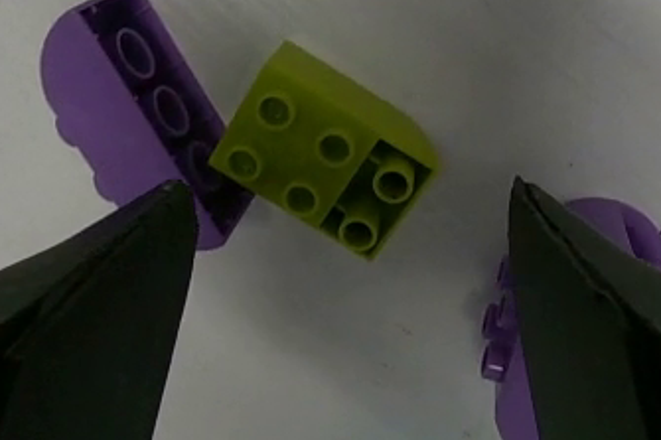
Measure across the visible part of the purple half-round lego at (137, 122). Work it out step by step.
Real span ≈ 6.3 cm
Edges: (69, 10), (214, 248)
Span in the image = √((214 − 69)² + (248 − 10)²) = 279 px
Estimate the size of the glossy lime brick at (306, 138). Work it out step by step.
Real span ≈ 4.6 cm
Edges: (245, 100), (412, 204)
Span in the image = √((412 − 245)² + (204 − 100)²) = 197 px
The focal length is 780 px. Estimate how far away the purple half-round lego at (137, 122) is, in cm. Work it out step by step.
Distance from the camera = focal length × real span / span in the image = 780 × 6.3 / 279 = 17.6 cm
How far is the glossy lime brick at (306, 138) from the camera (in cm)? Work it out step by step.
Distance from the camera = focal length × real span / span in the image = 780 × 4.6 / 197 = 18.2 cm
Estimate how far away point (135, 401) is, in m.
0.115
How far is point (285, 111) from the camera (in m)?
0.179
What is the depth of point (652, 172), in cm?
19.4
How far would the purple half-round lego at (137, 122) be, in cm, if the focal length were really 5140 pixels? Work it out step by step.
Distance from the camera = focal length × real span / span in the image = 5140 × 6.3 / 279 = 116.1 cm
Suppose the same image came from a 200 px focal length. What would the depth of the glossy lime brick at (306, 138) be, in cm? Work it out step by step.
Distance from the camera = focal length × real span / span in the image = 200 × 4.6 / 197 = 4.7 cm
